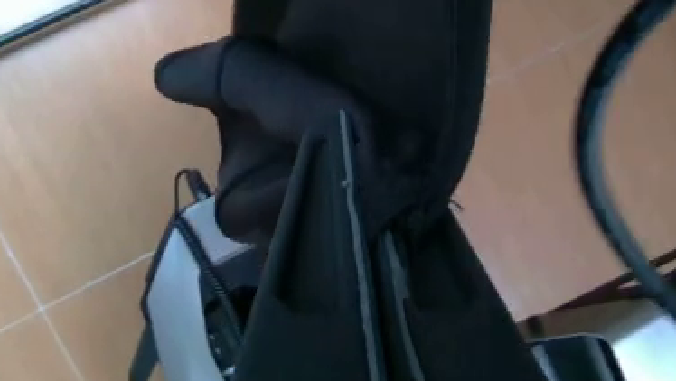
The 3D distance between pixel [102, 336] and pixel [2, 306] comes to 18.9 cm.
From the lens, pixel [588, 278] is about 137.2 cm away.
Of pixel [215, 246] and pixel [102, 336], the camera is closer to pixel [215, 246].
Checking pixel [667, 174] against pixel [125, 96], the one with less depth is pixel [125, 96].
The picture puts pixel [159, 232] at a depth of 112.8 cm.
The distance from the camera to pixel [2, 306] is 107.4 cm.
